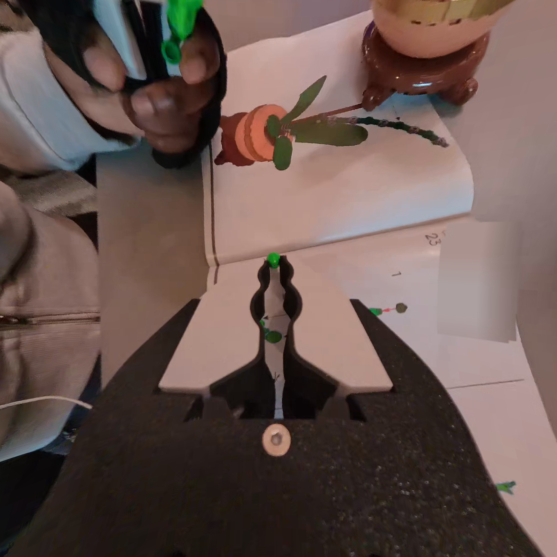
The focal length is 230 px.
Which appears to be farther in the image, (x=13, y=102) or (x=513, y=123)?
(x=13, y=102)

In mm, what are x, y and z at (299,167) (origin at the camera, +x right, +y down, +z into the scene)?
(16, -83, 175)

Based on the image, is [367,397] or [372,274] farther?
[372,274]

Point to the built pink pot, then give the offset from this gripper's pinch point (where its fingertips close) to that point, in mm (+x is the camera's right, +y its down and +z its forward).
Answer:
(428, 33), offset (81, -120, -19)

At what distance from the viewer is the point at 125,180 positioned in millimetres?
204

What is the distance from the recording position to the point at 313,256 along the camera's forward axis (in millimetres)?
158

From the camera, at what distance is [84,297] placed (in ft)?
0.796

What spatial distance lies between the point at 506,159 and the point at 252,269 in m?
0.181

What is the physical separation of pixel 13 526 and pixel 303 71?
578mm

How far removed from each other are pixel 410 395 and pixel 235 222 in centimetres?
14.9

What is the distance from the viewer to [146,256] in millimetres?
182

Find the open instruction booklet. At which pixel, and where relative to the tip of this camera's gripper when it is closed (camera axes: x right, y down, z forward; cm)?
[331,193], offset (3.8, -5.0, 2.1)

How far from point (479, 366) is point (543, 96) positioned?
185 mm

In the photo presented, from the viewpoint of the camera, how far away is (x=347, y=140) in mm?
173

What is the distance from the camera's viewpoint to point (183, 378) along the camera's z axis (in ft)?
0.214

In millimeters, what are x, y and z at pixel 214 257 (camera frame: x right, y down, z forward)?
(-47, -15, 170)

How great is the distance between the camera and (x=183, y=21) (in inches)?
2.53

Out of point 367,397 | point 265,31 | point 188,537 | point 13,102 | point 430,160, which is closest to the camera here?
point 188,537

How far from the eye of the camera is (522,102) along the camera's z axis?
0.158 meters
